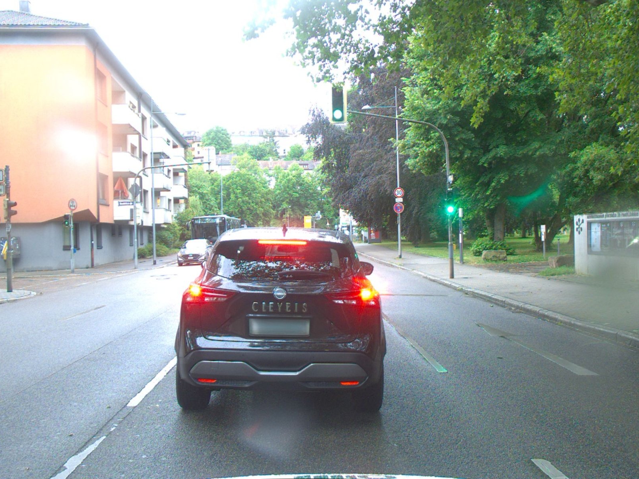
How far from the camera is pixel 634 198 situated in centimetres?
3584

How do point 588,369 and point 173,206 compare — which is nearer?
point 588,369

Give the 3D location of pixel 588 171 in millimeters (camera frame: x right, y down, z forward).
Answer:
(13599, -3315, 32822)

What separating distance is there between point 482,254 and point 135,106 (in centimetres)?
2669

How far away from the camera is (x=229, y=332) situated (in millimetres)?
5115

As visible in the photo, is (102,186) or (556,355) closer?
(556,355)

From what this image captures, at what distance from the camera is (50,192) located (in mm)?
33075

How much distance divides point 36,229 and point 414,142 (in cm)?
2031

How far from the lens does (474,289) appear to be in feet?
61.8

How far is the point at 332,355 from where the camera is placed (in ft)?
16.5

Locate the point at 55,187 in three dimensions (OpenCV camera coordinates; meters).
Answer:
(-13.63, -2.54, 33.10)

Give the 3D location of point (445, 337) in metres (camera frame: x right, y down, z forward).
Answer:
(1.96, 1.46, 10.07)

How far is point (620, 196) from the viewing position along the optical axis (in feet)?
114

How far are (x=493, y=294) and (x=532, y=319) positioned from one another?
4.58 metres

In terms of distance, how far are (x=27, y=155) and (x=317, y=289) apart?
105ft

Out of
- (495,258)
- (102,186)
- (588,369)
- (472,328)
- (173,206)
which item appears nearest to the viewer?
(588,369)

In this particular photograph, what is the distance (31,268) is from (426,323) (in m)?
27.4

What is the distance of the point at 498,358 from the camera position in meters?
8.46

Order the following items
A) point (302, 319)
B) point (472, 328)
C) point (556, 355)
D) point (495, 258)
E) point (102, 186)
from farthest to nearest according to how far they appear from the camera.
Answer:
point (102, 186)
point (495, 258)
point (472, 328)
point (556, 355)
point (302, 319)

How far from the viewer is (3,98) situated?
32.8 m

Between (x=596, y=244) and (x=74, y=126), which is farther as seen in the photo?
(x=74, y=126)

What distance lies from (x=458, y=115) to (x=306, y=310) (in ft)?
96.2

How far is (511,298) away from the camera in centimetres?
1555
